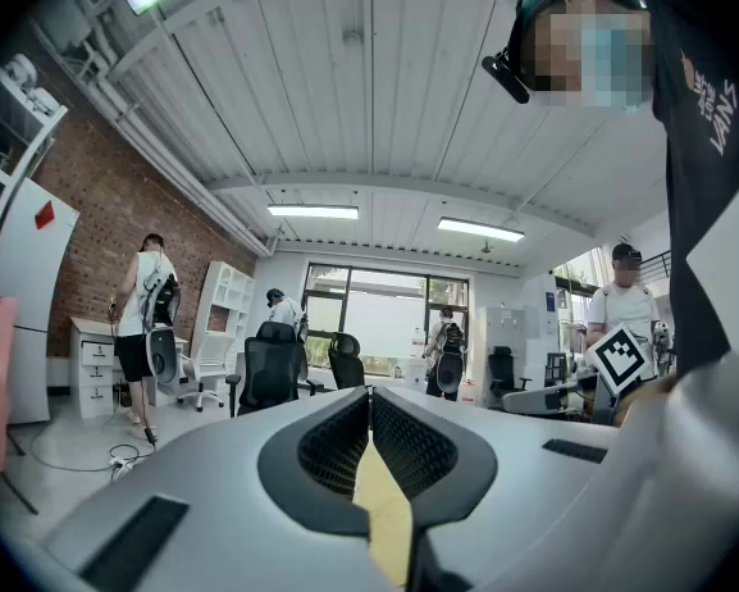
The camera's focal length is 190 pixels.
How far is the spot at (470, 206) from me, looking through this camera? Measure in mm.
Roughly 2454 millimetres
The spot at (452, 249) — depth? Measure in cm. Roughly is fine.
Roughly 373 centimetres
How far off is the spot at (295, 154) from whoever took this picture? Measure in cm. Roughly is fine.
Roughly 190 centimetres
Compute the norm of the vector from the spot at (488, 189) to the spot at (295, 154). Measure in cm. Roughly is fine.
Roughly 241 centimetres
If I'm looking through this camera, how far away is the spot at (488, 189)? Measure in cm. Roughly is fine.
Roughly 206 centimetres
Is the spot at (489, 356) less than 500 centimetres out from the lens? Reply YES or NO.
YES
